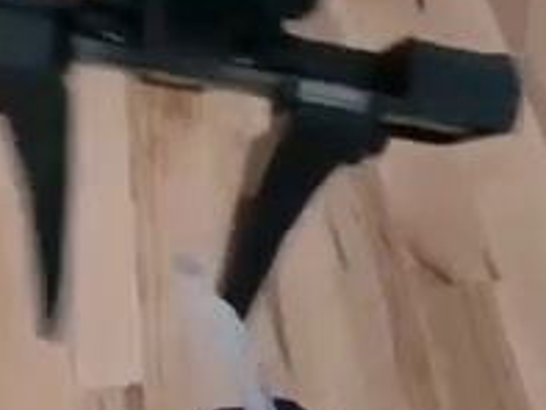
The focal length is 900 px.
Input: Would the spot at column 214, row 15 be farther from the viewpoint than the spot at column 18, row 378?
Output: no
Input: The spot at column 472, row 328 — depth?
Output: 17.6 in
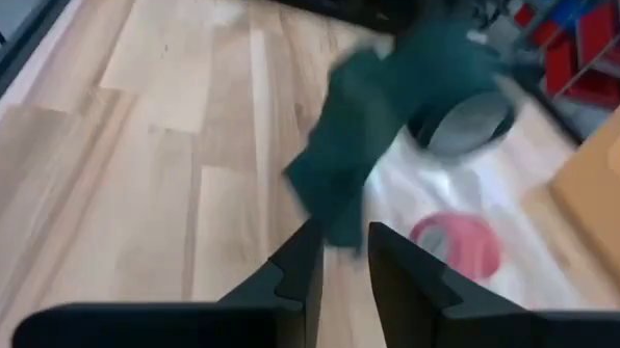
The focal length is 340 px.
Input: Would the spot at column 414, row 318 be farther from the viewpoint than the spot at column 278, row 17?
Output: no
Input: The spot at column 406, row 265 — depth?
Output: 2.9 in
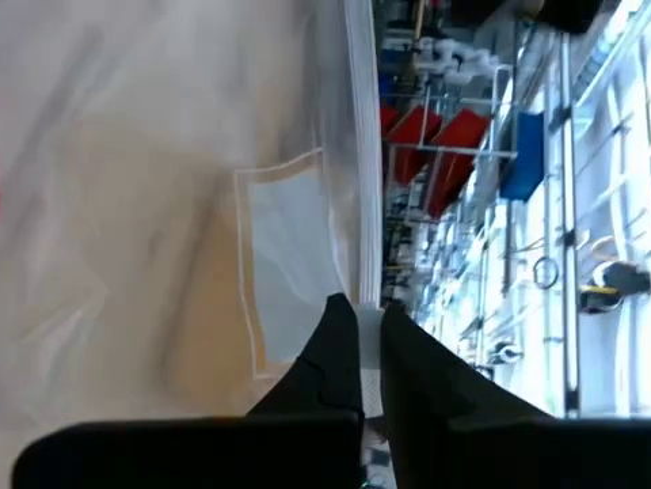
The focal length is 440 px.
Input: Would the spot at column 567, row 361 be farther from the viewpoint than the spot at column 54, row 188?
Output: yes
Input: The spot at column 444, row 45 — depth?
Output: 125.7 in
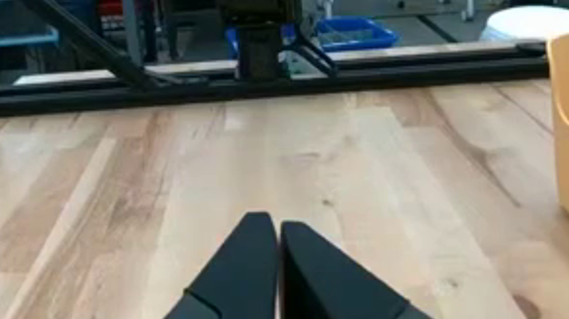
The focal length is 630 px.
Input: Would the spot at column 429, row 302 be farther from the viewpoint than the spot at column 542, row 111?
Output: no
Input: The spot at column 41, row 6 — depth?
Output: 26.4 in
